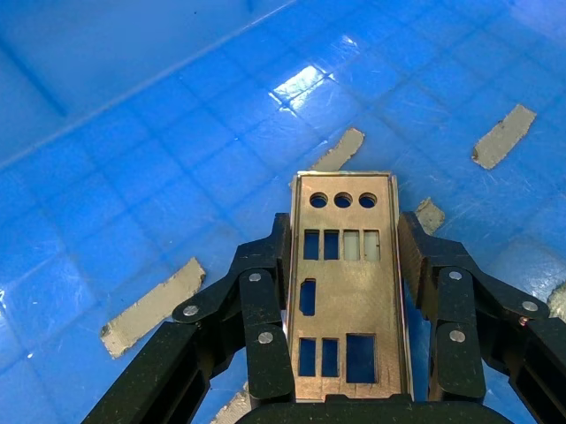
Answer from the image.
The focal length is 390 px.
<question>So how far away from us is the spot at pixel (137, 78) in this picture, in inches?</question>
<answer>8.7 in.</answer>
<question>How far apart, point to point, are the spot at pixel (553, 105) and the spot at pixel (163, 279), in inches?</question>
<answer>8.4 in.</answer>
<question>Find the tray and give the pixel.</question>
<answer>(314, 79)</answer>
